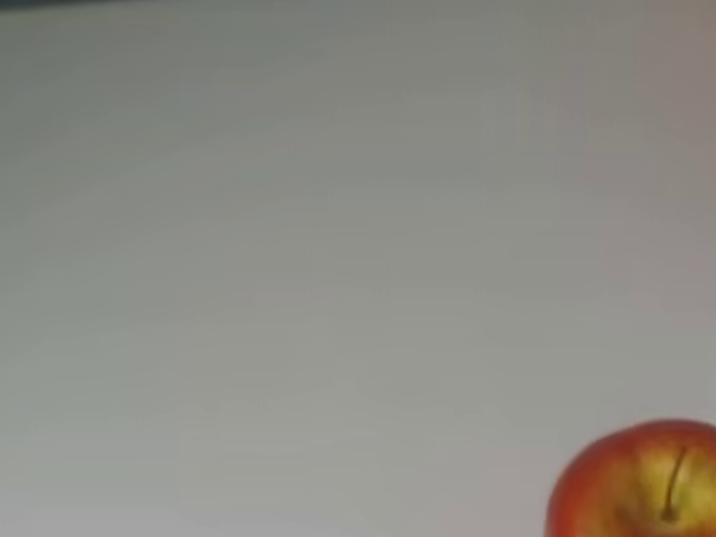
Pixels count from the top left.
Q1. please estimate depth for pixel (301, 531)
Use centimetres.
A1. 52.0 centimetres.

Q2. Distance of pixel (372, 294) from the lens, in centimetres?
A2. 58.6 centimetres.

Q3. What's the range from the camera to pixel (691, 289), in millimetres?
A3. 569 millimetres.

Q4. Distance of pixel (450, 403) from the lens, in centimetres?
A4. 54.8 centimetres.

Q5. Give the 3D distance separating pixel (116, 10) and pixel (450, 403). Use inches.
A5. 11.3 inches.

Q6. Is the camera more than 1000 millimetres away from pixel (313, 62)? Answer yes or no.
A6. No.

